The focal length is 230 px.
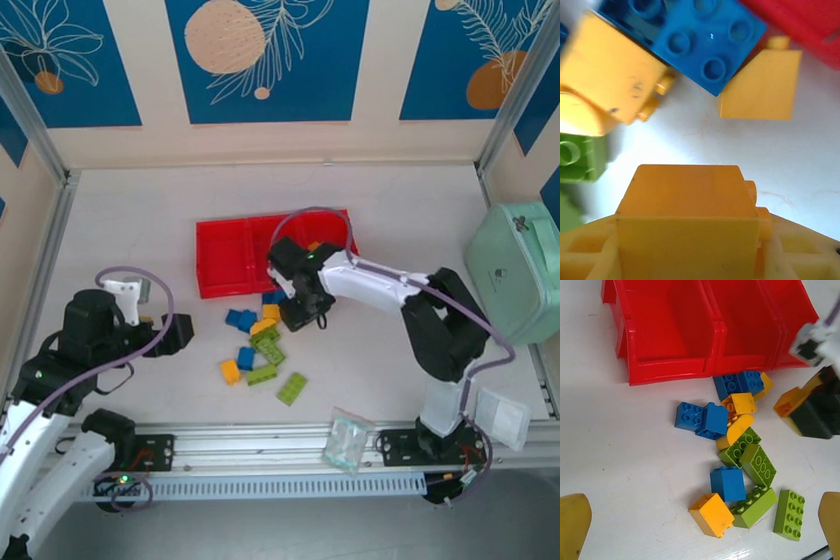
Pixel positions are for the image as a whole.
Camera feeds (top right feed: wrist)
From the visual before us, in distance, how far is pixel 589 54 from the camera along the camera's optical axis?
94mm

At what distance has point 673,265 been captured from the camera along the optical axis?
0.206ft

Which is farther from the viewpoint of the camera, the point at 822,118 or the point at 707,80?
the point at 822,118

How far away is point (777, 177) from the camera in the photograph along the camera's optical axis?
14.8 centimetres

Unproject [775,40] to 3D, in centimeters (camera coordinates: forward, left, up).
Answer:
(9.5, -3.1, 4.1)

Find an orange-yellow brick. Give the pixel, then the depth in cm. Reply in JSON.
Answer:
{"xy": [686, 202], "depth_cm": 6.6}

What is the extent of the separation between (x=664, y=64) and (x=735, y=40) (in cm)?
3.1

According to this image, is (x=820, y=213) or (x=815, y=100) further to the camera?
(x=820, y=213)

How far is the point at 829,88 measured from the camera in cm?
13.1

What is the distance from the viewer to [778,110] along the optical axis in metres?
0.104

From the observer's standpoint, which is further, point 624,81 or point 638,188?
point 624,81

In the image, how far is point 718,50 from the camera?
8.9 centimetres

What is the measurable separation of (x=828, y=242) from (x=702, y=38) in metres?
0.080

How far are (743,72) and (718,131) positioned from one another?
0.047 metres

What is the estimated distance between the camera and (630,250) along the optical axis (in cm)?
6.0

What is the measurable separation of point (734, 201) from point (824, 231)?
5.02 inches

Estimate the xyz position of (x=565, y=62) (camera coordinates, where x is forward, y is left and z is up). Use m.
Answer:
(0.095, 0.058, 0.033)

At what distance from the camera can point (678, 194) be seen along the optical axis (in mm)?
70
